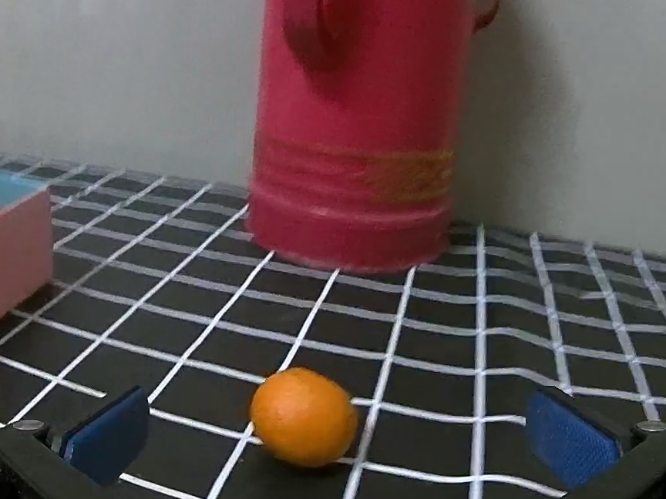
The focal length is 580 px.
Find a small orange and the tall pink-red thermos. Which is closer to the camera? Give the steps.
Small orange: pixel (304, 417), depth ≈ 19.5 cm
Tall pink-red thermos: pixel (371, 28), depth ≈ 31.5 cm
Comparison: 19.5 < 31.5
Answer: small orange
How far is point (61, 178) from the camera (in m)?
0.497
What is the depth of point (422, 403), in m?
0.254
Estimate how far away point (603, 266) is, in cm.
42.1
